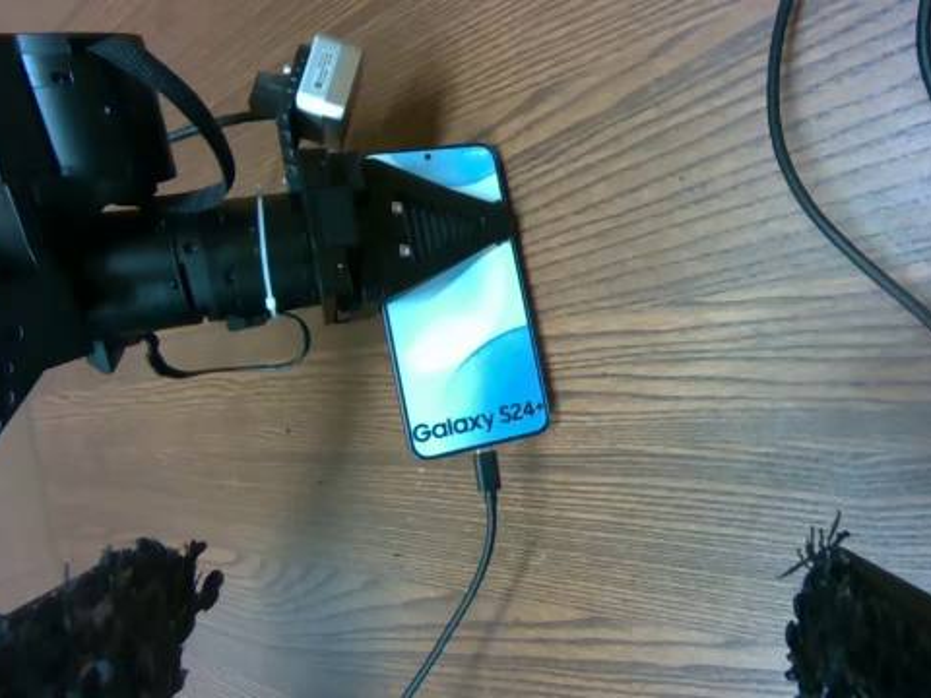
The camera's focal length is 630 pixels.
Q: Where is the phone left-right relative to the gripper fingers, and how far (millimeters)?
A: Left by 25 millimetres.
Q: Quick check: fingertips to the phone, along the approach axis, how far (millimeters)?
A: 237 millimetres.
